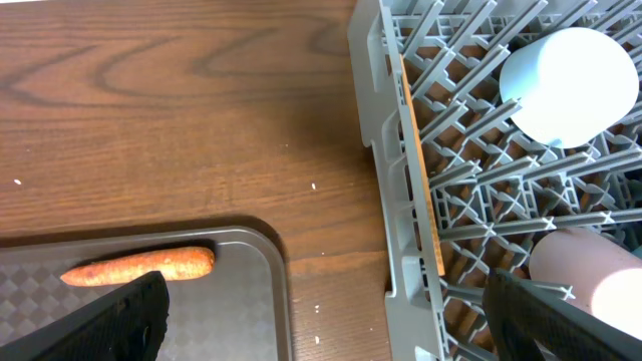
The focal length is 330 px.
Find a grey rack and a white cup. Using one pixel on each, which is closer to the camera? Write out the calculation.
Grey rack: at (518, 189), depth: about 34.7 cm
White cup: at (569, 74), depth: about 28.7 cm
Compare the depths: 28.7 < 34.7
Closer to the camera: white cup
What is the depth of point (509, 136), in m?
0.358
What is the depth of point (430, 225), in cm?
24.5
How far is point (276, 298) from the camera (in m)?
0.312
